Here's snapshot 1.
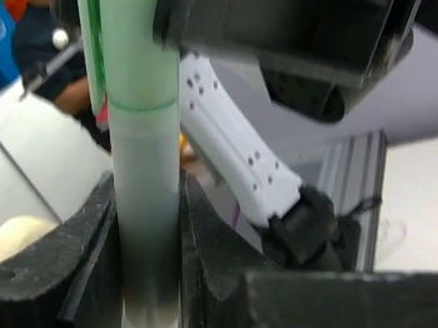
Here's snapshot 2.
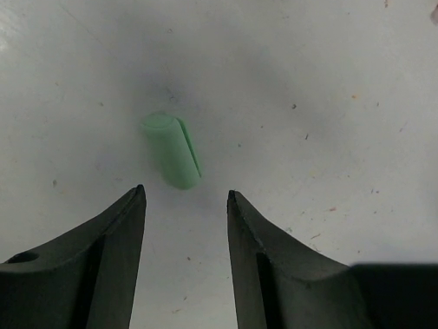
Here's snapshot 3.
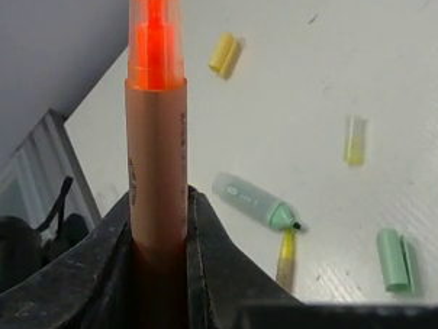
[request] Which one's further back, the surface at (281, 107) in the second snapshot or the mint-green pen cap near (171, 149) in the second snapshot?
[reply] surface at (281, 107) in the second snapshot
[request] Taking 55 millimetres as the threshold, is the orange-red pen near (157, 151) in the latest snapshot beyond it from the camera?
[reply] Yes.
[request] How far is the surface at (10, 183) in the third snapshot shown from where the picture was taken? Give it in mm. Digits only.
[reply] 786
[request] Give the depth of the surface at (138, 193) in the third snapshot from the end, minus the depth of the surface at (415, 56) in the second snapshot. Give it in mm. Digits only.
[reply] -114
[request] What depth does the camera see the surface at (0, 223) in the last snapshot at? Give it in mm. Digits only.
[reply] 513
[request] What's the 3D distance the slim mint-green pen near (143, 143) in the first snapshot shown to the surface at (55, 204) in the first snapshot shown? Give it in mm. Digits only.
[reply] 2693
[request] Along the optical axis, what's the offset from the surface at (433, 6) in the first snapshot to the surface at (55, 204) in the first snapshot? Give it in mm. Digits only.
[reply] 2435
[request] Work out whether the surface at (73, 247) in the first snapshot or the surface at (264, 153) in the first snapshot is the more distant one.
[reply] surface at (264, 153) in the first snapshot
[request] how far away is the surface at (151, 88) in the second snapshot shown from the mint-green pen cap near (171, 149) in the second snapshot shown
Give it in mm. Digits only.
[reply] 32
